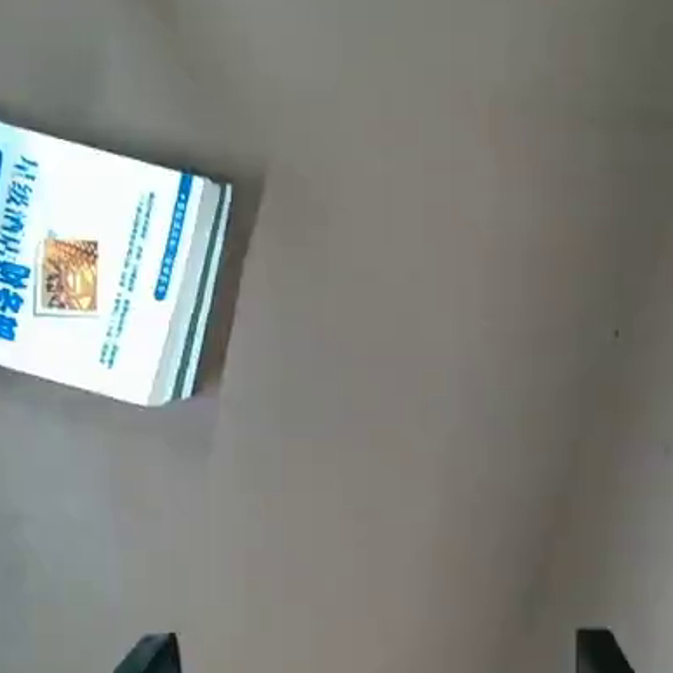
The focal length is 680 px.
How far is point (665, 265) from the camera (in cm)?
50.8
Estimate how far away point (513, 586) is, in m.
0.54
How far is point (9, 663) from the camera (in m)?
0.57
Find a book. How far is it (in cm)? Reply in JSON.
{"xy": [42, 256], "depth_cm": 47.5}
